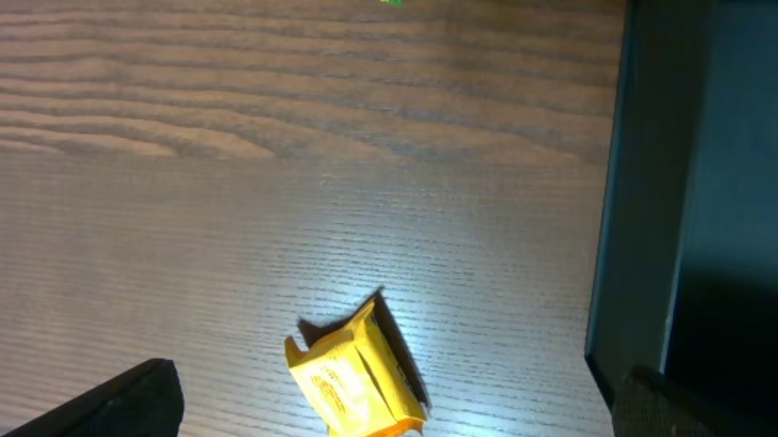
Determine whether the yellow packet located at <350, 378> is positioned to the right of the gripper in the frame.

no

What forward distance along the tool axis separates the fingertips from the yellow packet located at <350, 378>? Report lengths in mm. Number only.

111

